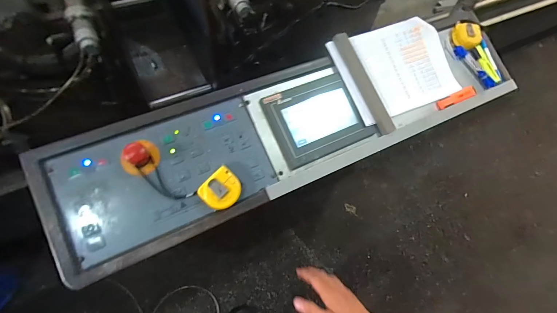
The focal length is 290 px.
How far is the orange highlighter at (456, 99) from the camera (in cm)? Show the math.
Edge pixels: (437, 106), (475, 89)
Real span ≈ 10.4 cm
Span in pixels = √((475 - 437)² + (106 - 89)²) = 42 px
Depth = focal length × real span / span in pixels = 290 × 10.4 / 42 = 71.8 cm
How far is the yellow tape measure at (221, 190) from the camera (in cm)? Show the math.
Edge pixels: (236, 175), (206, 205)
Real span ≈ 7.7 cm
Span in pixels = √((236 - 206)² + (205 - 175)²) = 42 px
Depth = focal length × real span / span in pixels = 290 × 7.7 / 42 = 53.2 cm
